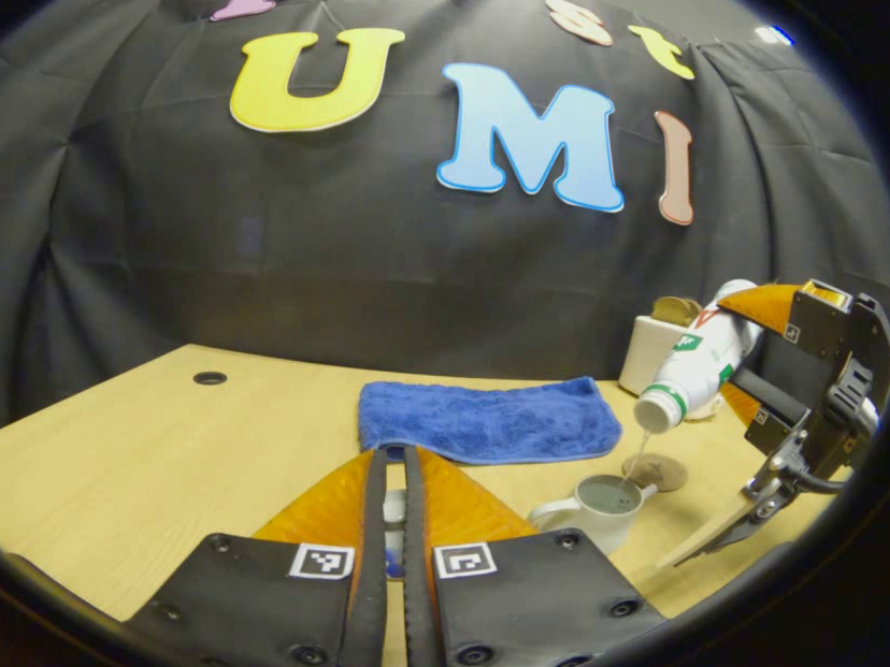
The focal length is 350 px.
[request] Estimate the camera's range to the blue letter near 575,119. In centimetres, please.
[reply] 57 centimetres
